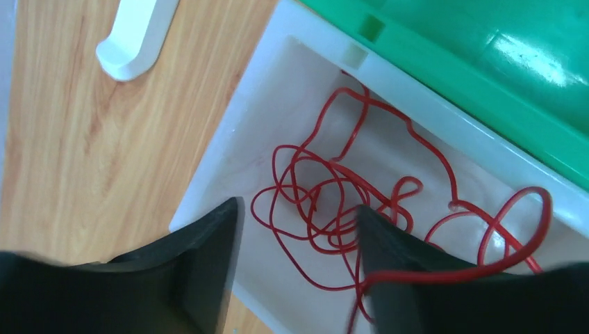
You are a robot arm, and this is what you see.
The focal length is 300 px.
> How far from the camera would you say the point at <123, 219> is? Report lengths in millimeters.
Roughly 286 millimeters from the viewpoint.
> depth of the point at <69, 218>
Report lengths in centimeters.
Depth: 32.1 centimeters.
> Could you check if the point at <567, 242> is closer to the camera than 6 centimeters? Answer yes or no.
no
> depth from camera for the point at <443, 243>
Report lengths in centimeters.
16.9 centimeters.
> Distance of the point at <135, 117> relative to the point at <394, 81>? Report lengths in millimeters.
Approximately 233 millimeters.
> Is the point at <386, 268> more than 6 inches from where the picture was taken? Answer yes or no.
no
